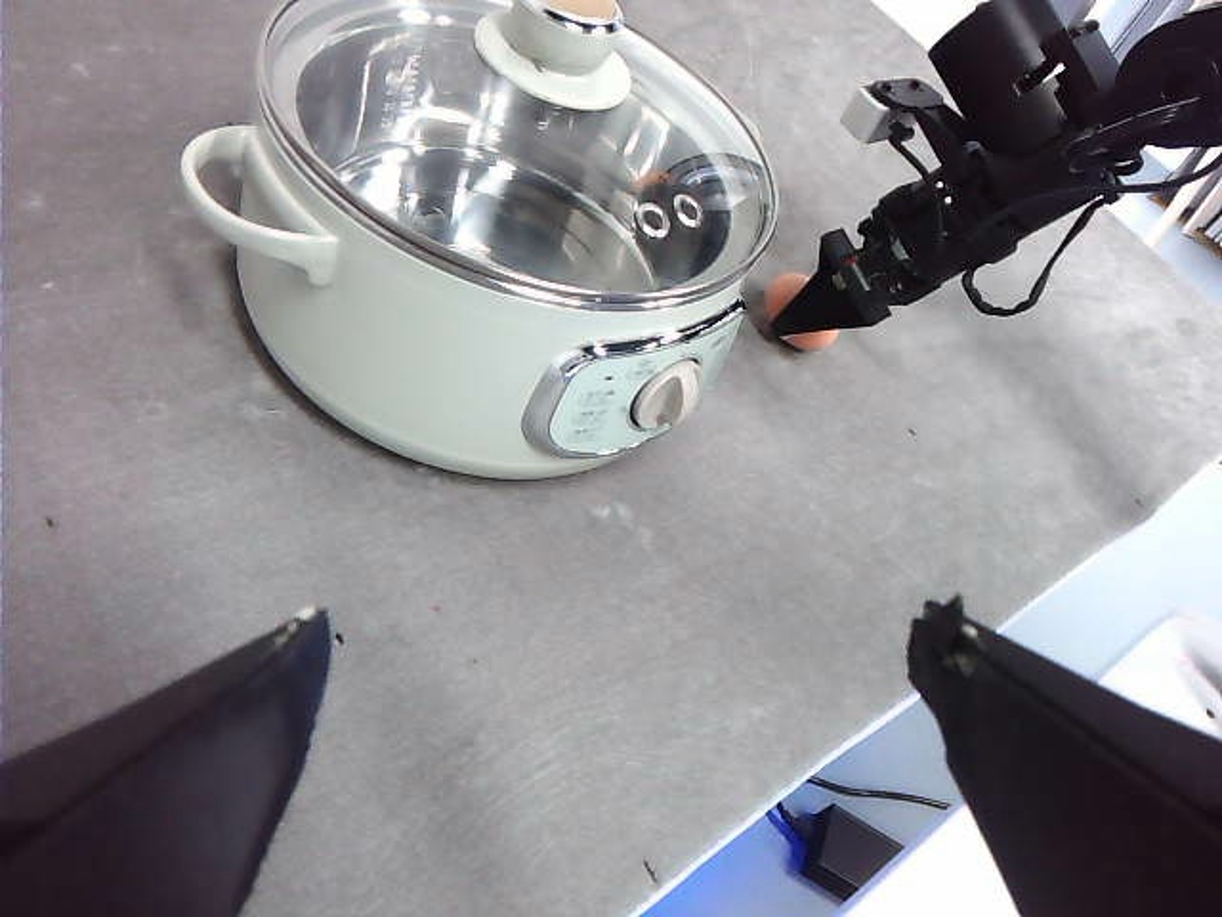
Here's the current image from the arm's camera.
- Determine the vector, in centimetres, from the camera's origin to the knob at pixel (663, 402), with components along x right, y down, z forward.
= (1.8, -2.6, 39.7)
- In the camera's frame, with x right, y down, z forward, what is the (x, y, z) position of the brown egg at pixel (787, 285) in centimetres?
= (10.9, -11.7, 58.2)
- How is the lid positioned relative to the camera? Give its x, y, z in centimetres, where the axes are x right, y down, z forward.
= (-11.8, -18.5, 43.7)
